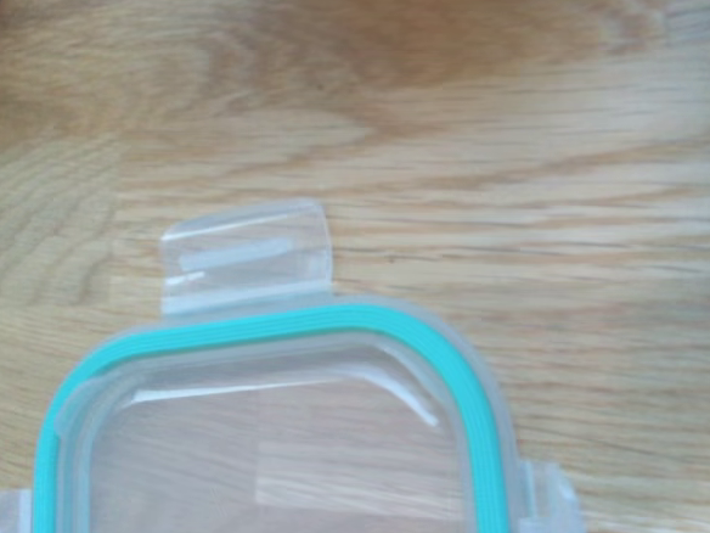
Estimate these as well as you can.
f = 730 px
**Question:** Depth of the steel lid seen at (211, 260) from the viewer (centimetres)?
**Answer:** This photo doesn't show any steel lid.

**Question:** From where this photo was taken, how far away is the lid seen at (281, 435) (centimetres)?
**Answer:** 17.9 centimetres

